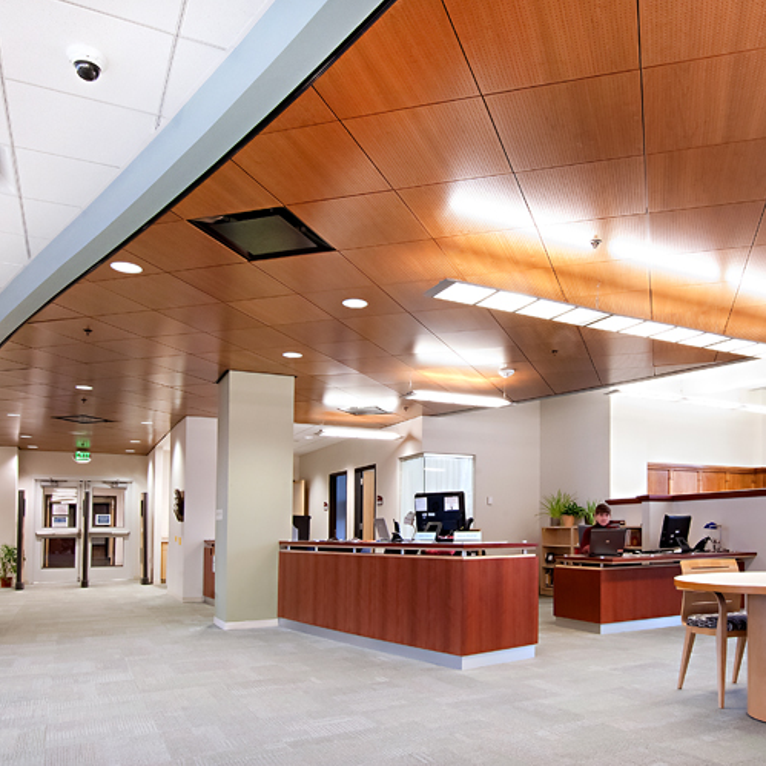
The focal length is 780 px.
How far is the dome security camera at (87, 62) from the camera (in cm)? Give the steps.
Endpoints: (86, 46), (86, 82)
Real size ≈ 16.7 cm
Size in pixels = 82 − 46 = 36 px
Distance from the camera = focal length × real size / size in pixels = 780 × 16.7 / 36 = 361.8 cm
